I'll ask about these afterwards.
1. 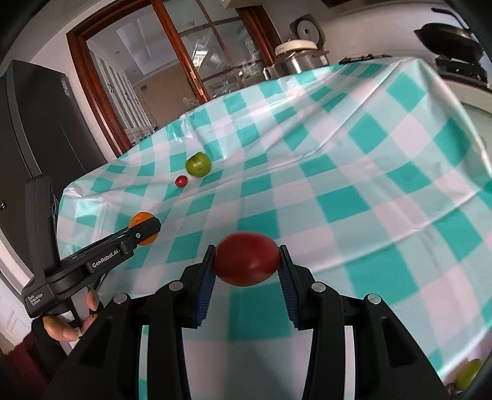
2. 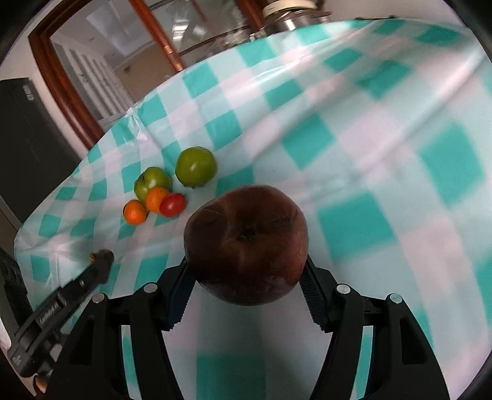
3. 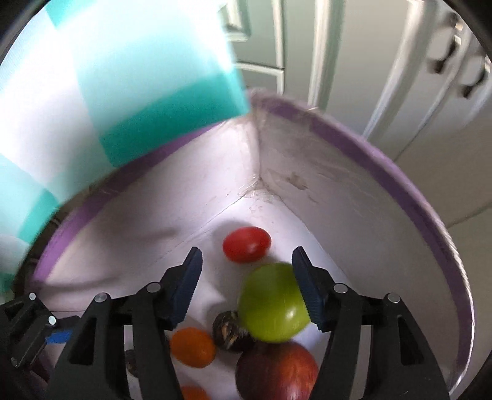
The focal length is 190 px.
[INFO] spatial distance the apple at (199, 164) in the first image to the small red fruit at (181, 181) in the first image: 7 centimetres
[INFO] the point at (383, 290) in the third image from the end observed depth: 11 centimetres
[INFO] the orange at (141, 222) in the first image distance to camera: 18 centimetres
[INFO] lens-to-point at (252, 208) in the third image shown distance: 19 centimetres
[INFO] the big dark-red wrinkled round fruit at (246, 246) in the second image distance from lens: 8 centimetres
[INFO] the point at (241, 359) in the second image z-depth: 10 centimetres
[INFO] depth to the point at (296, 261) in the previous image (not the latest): 8 centimetres
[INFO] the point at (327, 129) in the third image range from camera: 9 centimetres
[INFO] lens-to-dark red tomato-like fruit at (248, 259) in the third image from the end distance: 10 centimetres
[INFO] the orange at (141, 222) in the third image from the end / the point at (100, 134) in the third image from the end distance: 133 centimetres
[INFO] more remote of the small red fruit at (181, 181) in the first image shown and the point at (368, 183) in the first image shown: the small red fruit at (181, 181) in the first image shown
